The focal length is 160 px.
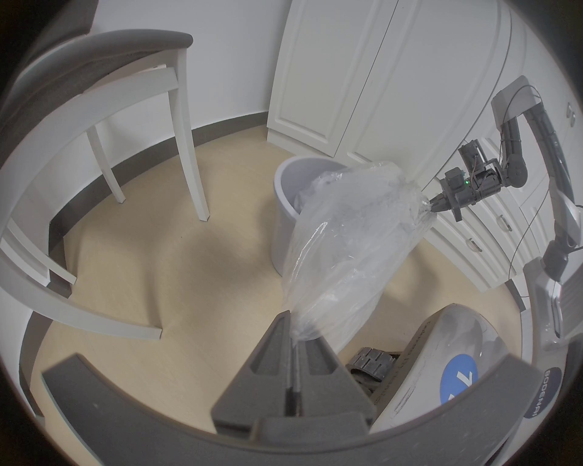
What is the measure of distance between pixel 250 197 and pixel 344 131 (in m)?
0.467

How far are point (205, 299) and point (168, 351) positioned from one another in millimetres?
151

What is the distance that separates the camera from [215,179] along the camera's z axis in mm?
550

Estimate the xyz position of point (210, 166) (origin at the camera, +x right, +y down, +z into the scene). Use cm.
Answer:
(-34.1, -27.9, 58.7)

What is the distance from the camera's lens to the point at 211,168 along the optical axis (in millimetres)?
584

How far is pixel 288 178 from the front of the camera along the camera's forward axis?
0.288m

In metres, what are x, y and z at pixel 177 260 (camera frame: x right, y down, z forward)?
(-0.296, 0.072, 0.352)

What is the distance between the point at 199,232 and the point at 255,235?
16.5 centimetres

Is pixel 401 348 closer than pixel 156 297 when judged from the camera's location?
No

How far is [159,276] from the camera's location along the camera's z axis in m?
0.315

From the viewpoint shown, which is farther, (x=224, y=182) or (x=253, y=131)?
(x=253, y=131)

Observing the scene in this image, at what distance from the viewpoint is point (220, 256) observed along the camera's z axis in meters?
0.389

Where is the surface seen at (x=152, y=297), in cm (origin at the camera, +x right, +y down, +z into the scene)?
(-33.4, 15.6, 28.2)

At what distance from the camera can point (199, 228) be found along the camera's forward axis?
0.419 meters

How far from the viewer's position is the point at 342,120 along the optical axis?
1.746 feet

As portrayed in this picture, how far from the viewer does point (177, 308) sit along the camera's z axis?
0.948 ft

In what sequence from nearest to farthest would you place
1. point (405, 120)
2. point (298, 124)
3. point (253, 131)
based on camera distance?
1. point (405, 120)
2. point (298, 124)
3. point (253, 131)

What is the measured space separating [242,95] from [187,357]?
43.50 inches

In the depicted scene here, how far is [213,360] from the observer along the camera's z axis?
251 mm

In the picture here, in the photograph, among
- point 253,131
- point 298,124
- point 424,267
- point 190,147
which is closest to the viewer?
point 190,147

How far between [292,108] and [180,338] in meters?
0.907

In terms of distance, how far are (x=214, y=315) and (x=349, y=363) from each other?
0.307 m

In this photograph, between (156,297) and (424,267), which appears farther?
(424,267)
